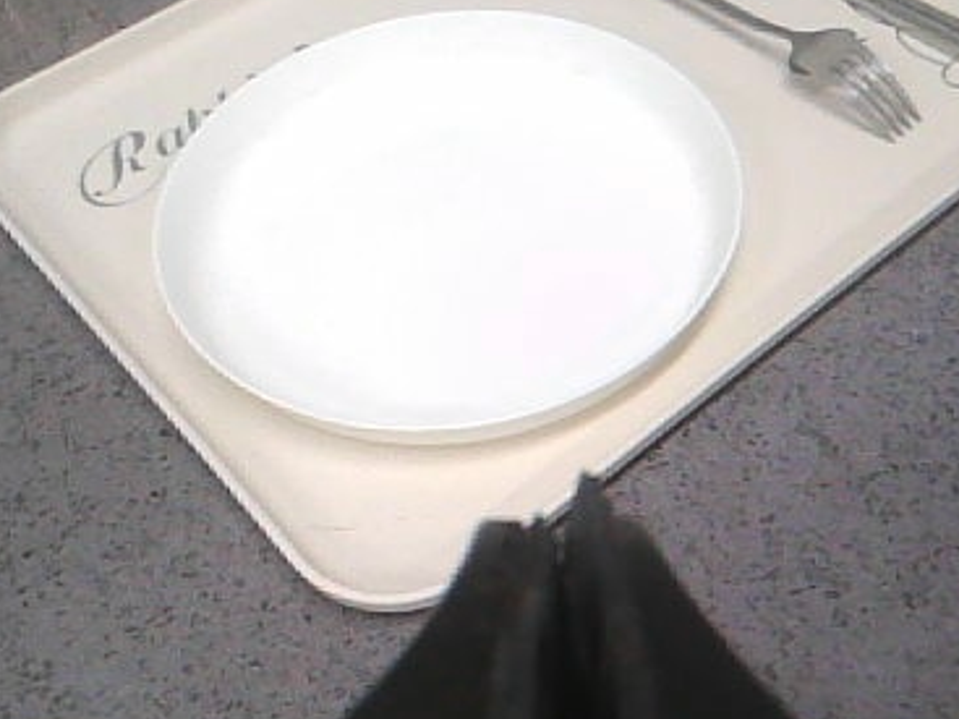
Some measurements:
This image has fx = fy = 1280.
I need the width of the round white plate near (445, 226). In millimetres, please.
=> 180 mm
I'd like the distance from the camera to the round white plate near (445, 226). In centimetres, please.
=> 41.4 cm
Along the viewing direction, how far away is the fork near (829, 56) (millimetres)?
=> 458 mm
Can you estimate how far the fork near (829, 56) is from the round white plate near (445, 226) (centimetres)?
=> 15.4 cm
